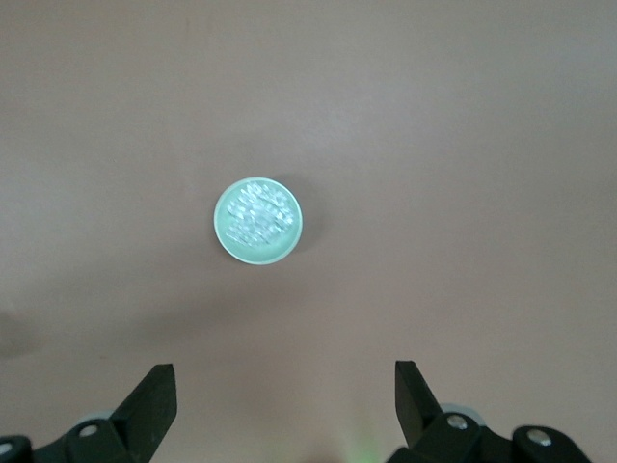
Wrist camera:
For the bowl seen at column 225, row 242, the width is 14.0 centimeters.
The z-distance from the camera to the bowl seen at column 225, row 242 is 59.8 centimeters.
